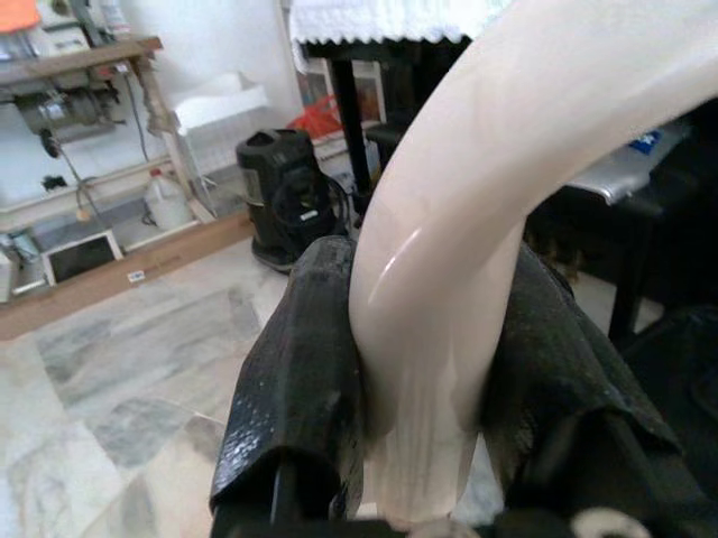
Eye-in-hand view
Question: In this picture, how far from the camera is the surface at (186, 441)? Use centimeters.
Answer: 96.3cm

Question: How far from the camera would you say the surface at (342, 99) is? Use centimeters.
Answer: 137.2cm

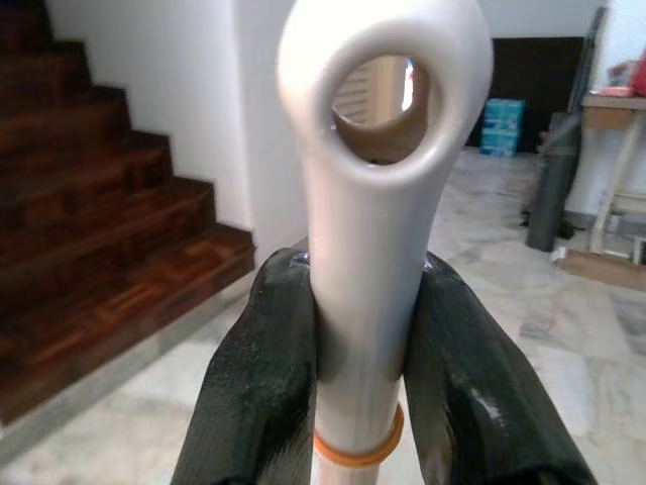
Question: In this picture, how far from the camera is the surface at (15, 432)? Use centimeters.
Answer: 90.2cm

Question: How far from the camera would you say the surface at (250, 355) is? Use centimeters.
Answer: 6.4cm

